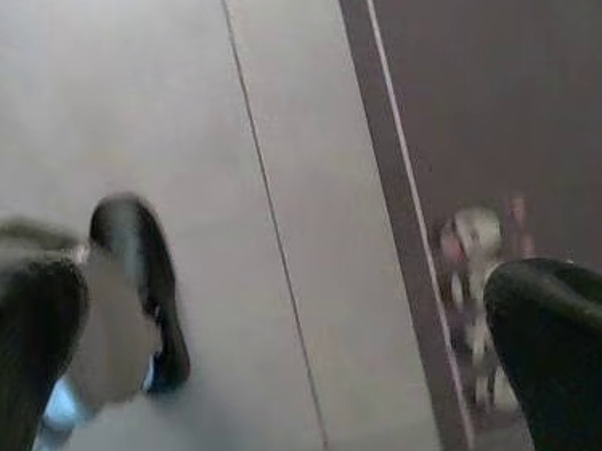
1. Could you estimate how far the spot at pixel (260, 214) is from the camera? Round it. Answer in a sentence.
It's 63 cm away.
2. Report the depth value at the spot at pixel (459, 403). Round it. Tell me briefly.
65 cm or so.
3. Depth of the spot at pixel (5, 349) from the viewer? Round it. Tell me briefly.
Maybe 7 cm.
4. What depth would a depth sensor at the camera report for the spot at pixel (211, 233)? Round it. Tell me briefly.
Estimated at 62 cm.
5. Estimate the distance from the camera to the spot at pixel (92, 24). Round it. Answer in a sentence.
The depth is 60 cm.
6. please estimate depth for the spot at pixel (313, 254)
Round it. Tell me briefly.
About 63 cm from the camera.
